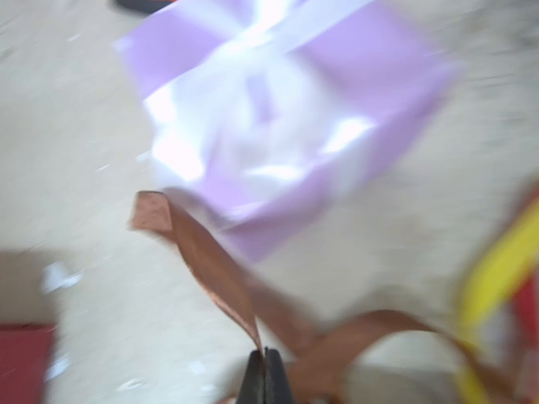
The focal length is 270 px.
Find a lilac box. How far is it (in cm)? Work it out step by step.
Location: (292, 85)
Opposite edges: (156, 173), (389, 6)
Apparent size = √((389 − 156)² + (173 − 6)²) = 287 px
Actual size ≈ 13.7 cm
Depth = focal length × actual size ÷ apparent size = 270 × 13.7 ÷ 287 = 12.9 cm
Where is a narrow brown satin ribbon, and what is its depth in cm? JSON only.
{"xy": [324, 354], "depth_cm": 16.2}
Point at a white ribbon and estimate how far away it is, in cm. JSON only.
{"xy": [203, 108], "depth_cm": 12.0}
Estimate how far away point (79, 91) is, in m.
0.259
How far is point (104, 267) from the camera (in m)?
0.207
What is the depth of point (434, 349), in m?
0.161
